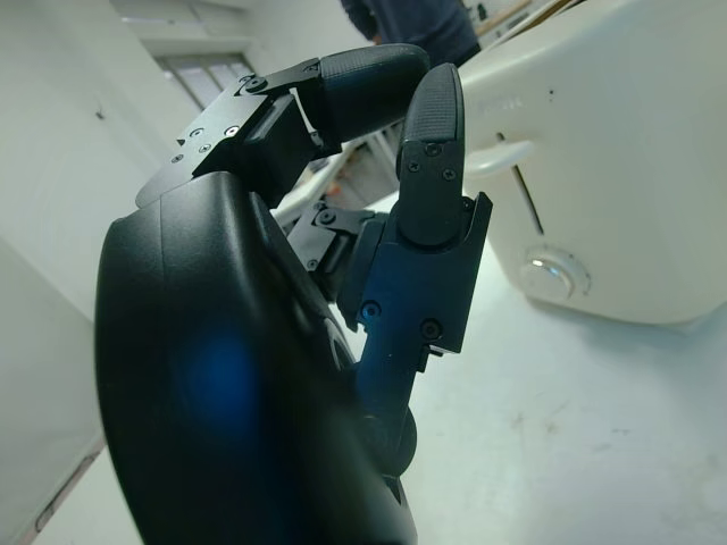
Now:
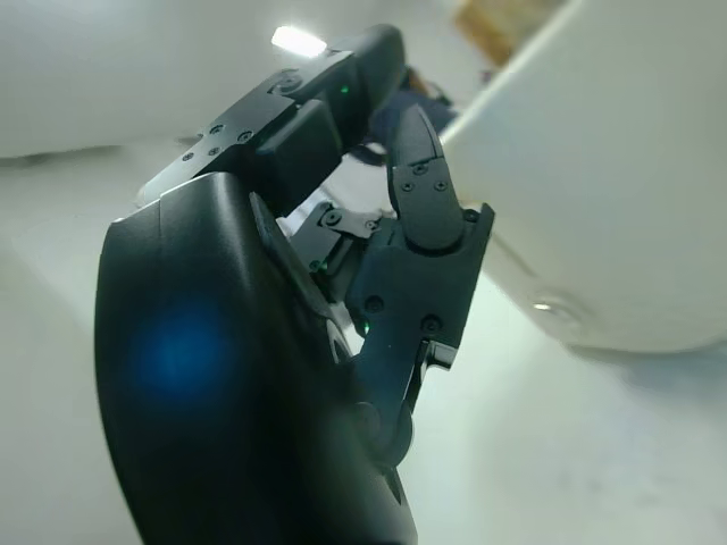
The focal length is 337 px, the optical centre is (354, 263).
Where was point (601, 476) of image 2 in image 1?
[559, 420]
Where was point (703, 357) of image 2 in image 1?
[666, 330]
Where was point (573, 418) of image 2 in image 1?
[534, 366]
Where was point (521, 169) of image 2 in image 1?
[590, 114]
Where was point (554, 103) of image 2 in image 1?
[654, 48]
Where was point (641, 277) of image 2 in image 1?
[652, 251]
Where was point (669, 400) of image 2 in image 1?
[630, 362]
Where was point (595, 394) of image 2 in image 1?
[558, 348]
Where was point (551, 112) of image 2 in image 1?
[648, 57]
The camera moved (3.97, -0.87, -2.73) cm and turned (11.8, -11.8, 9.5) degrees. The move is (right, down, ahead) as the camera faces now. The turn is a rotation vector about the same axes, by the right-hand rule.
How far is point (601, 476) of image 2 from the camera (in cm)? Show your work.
Same point in image 1: (559, 420)
Lens distortion: small
Corrected for the turn = (559, 420) rotated by (-11.8, 11.8, -9.5) degrees = (749, 500)
Parallax in x = 749 − 601 = 148 px
Pixels from centre = 749 − 354 = 395 px
Depth = (focal length × move right − pixels from centre × move ahead) / parallax = (337 × 3.97 − 395 × (-2.73)) / 148 = (1337.89 − (-1078.35)) / 148 = 2416.24 / 148 = 16.3 cm
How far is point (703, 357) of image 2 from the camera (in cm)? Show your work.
Same point in image 1: (666, 330)
Lens distortion: too large to triangulate
Depth by eye ≈ 16.6 cm
